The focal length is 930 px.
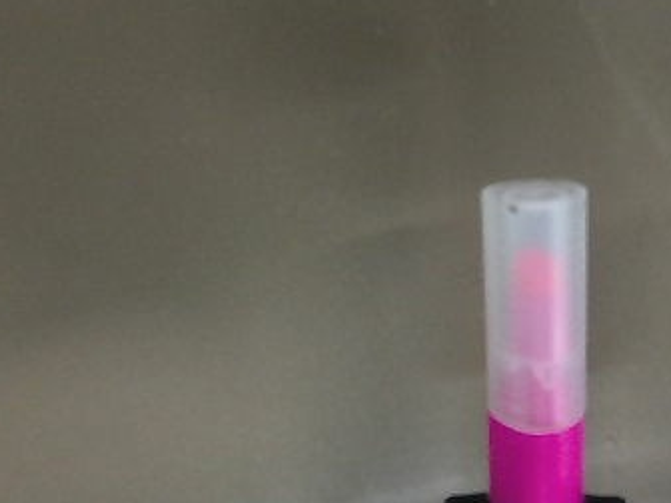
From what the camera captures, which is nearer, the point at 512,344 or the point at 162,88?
the point at 512,344

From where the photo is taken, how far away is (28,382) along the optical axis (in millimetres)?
182

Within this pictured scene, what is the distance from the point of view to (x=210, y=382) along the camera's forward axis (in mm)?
178

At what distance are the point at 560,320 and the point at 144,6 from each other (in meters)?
0.086

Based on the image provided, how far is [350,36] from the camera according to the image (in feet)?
0.514

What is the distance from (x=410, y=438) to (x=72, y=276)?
0.225ft

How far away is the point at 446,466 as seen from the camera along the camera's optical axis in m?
0.178

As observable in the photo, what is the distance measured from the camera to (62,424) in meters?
0.184

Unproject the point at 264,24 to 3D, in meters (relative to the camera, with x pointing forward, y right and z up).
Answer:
(0.158, -0.012, 0.038)

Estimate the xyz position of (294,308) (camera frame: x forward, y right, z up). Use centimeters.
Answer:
(17.2, -0.7, -1.0)

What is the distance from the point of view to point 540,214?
5.36 inches

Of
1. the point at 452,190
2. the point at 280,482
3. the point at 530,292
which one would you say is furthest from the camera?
the point at 280,482

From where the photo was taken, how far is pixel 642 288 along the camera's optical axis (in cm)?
16.4

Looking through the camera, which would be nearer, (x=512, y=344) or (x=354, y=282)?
(x=512, y=344)

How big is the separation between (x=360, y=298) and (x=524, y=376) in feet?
0.130

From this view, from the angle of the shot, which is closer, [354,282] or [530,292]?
[530,292]

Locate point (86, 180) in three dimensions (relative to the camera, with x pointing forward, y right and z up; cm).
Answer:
(16.9, -4.3, 1.3)

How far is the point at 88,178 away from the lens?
169 millimetres

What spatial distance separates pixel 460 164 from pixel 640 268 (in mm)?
38

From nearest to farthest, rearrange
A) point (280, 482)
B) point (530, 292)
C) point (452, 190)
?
point (530, 292)
point (452, 190)
point (280, 482)

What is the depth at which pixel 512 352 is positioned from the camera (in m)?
0.141

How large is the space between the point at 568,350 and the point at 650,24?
2.25 inches

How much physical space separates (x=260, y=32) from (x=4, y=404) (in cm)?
8.5
